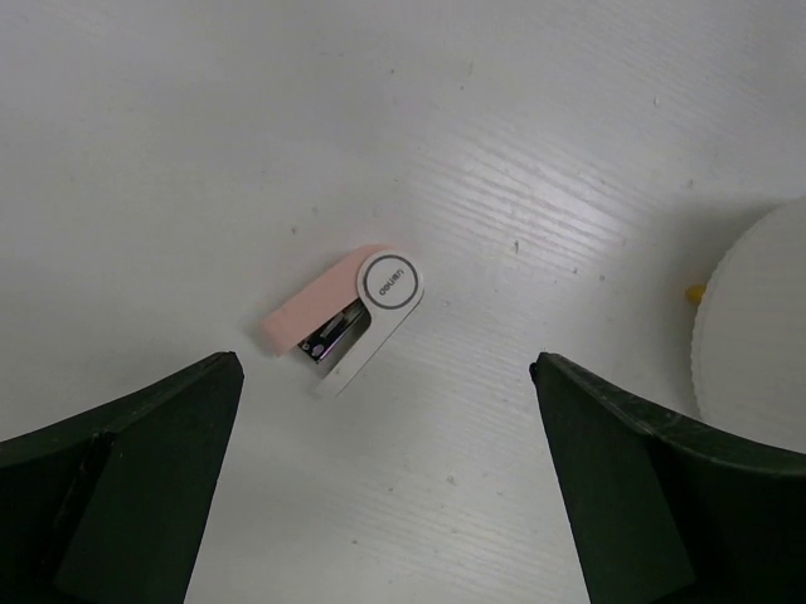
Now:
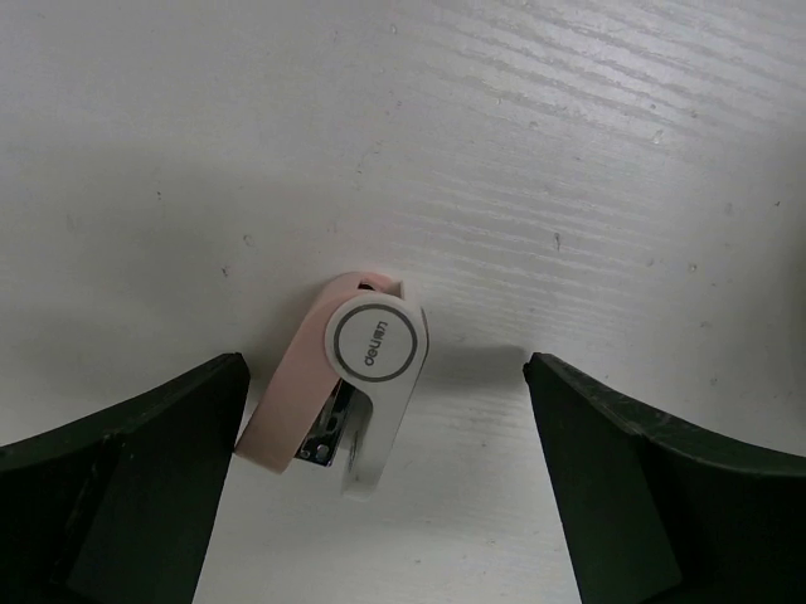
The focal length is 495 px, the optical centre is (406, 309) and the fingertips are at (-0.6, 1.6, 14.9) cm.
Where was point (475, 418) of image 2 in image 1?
[438, 353]
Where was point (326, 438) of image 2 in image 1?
[325, 341]
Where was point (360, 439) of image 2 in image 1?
[347, 350]
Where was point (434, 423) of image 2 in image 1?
[407, 350]
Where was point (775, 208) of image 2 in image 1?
[652, 247]
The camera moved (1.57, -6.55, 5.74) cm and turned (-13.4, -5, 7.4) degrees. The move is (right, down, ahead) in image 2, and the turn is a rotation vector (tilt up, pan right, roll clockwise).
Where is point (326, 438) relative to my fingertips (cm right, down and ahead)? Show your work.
Same point in image 1: (325, 341)
Lens distortion: small
Corrected for the turn = (325, 341) rotated by (13.4, 5, -7.4) degrees = (366, 232)
Disparity in y = 232 - 438 = -206 px
Pixels from centre = 232 - 309 = -77 px
Depth = (focal length × move down - pixels from centre × move ahead) / disparity = (495 × (-6.55) - (-77) × 5.74) / (-206) = (-3242.25 - (-441.98)) / (-206) = -2800.27 / (-206) = 13.6 cm
Right of the camera = (x - centre x) × depth / focal length = (326 - 406) × 13.6 / 495 = -2.2 cm
Down from the camera = (y - centre y) × depth / focal length = (438 - 309) × 13.6 / 495 = 3.5 cm
From the fingertips = (right, down, depth) - fingertips = (-2.2, 3.5, 13.6) - (-0.6, 1.6, 14.9) = (-1.6, 1.9, -1.3) cm
Between the fingers? yes
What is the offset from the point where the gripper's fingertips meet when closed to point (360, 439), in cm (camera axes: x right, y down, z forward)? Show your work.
Same point in image 1: (347, 350)
Lens distortion: small
Corrected for the turn = (347, 350) rotated by (13.4, 5, -7.4) degrees = (389, 238)
Disparity in y = 238 - 439 = -201 px
Pixels from centre = 238 - 309 = -71 px
Depth = (focal length × move down - pixels from centre × move ahead) / disparity = (495 × (-6.55) - (-71) × 5.74) / (-201) = (-3242.25 - (-407.54)) / (-201) = -2834.71 / (-201) = 14.1 cm
Right of the camera = (x - centre x) × depth / focal length = (360 - 406) × 14.1 / 495 = -1.3 cm
Down from the camera = (y - centre y) × depth / focal length = (439 - 309) × 14.1 / 495 = 3.7 cm
From the fingertips = (right, down, depth) - fingertips = (-1.3, 3.7, 14.1) - (-0.6, 1.6, 14.9) = (-0.7, 2.1, -0.8) cm
Between the fingers? yes
